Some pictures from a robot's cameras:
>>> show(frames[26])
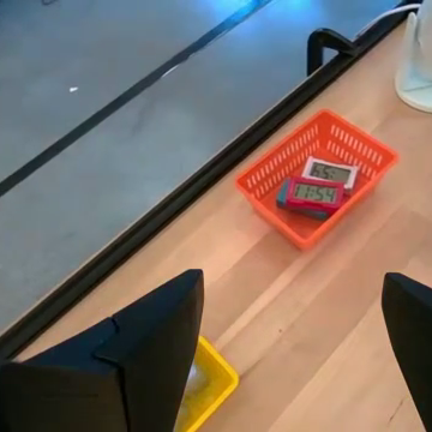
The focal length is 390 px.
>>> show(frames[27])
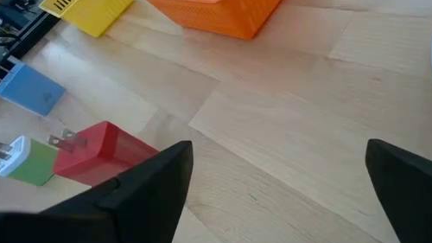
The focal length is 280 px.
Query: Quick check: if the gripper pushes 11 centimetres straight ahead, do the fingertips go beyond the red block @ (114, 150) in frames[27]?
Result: yes
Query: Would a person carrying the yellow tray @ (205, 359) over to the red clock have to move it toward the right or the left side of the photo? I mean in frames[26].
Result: right
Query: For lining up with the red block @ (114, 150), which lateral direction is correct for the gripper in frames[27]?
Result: left
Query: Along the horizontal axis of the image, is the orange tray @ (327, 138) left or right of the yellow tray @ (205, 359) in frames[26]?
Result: right
